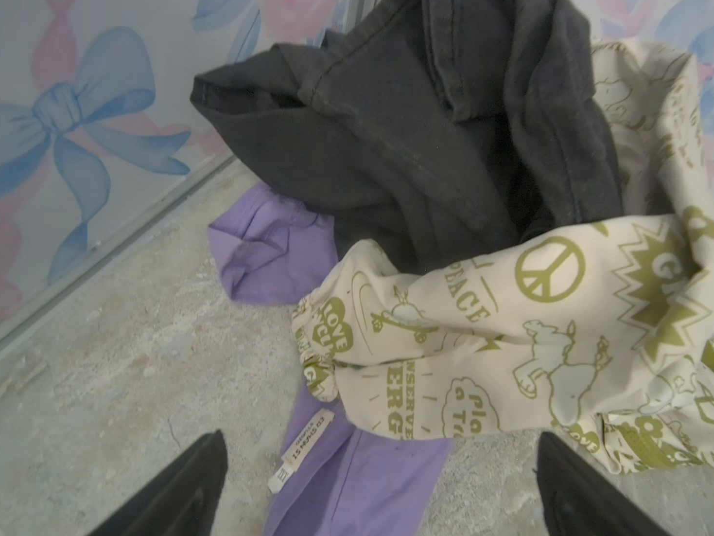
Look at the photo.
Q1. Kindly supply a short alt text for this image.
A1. Crumpled fabrics beside a bow-patterned panel

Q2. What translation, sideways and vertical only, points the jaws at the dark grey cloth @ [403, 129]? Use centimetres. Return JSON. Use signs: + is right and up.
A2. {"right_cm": 1.8, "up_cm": 6.6}

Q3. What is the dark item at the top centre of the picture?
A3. It is a crumpled piece of dark grey cloth.

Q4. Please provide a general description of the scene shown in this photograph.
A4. Several pieces of fabric lie in a loose pile on a worn, pale surface: a dark grey cloth, a cream cloth with olive-green printed designs, and purple material. Behind them stands a light panel decorated with blue bows and pink shapes. Two dark, blurred gripper fingers are visible along the bottom edge.

